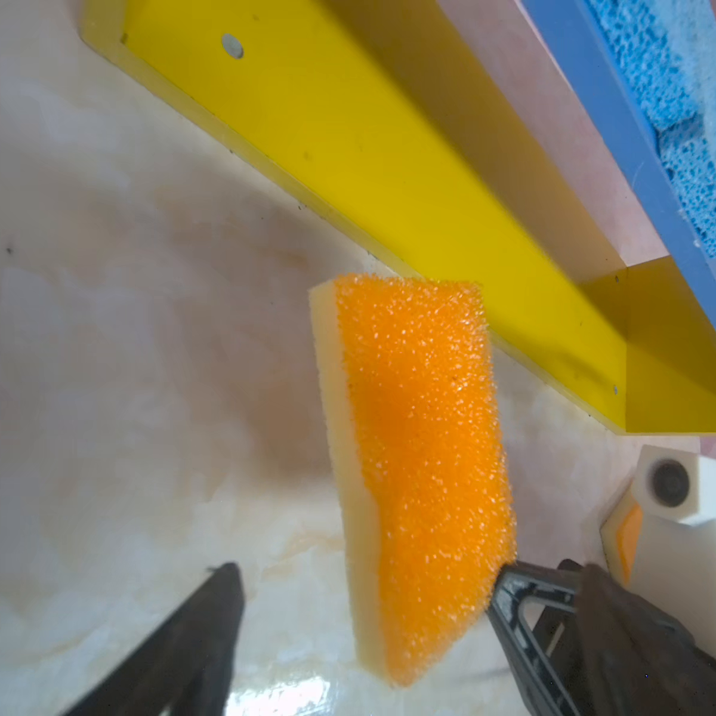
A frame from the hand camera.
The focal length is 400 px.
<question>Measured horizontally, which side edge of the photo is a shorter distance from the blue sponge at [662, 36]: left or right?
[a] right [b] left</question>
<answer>[a]</answer>
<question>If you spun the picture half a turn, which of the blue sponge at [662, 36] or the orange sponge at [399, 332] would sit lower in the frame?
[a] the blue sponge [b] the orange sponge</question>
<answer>[a]</answer>
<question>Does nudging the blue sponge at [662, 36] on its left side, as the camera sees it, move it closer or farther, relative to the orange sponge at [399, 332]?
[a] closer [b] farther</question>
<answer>[b]</answer>
